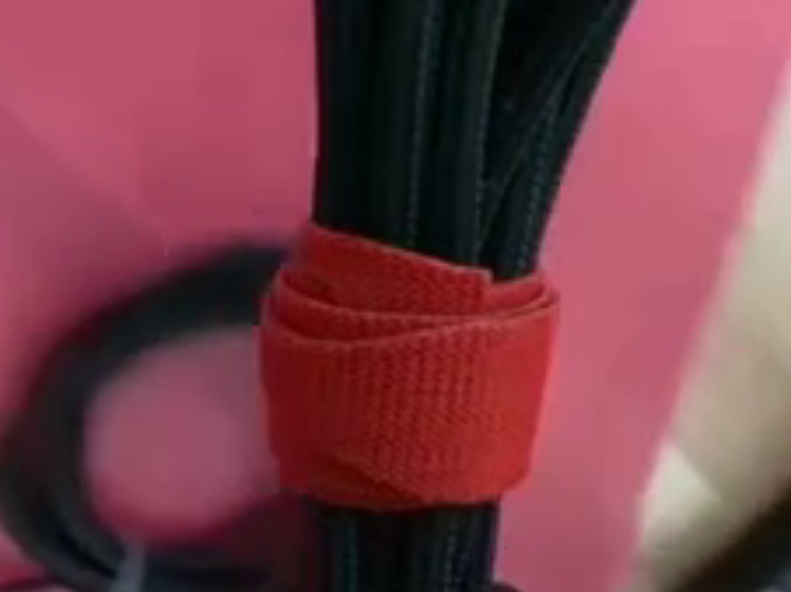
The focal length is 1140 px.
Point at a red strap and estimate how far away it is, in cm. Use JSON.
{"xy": [407, 376], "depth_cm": 8.0}
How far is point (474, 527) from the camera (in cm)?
8.6
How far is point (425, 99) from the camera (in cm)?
7.8
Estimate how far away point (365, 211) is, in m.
0.08
